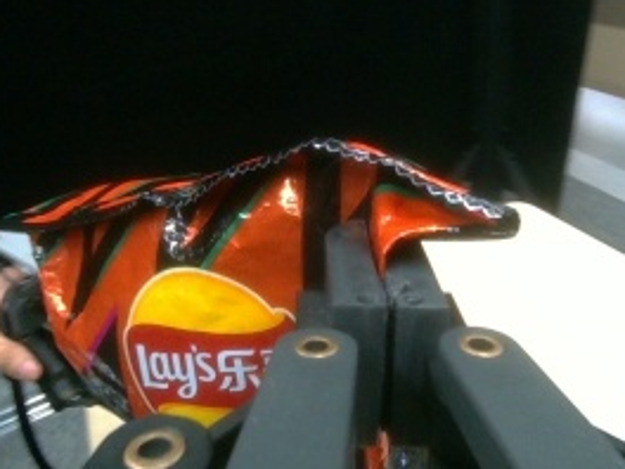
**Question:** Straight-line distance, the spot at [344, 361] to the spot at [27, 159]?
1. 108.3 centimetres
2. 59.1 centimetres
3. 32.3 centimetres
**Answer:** 1. 108.3 centimetres

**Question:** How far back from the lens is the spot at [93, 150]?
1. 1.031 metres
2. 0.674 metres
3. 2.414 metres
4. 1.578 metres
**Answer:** 1. 1.031 metres

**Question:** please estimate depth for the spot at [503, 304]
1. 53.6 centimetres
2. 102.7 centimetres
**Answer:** 1. 53.6 centimetres

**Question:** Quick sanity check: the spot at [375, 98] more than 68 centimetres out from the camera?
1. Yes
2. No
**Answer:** 1. Yes

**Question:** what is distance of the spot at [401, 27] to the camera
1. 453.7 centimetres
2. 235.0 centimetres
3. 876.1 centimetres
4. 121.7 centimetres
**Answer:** 4. 121.7 centimetres

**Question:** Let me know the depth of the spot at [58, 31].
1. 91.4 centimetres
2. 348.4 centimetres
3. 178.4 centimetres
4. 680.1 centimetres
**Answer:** 1. 91.4 centimetres

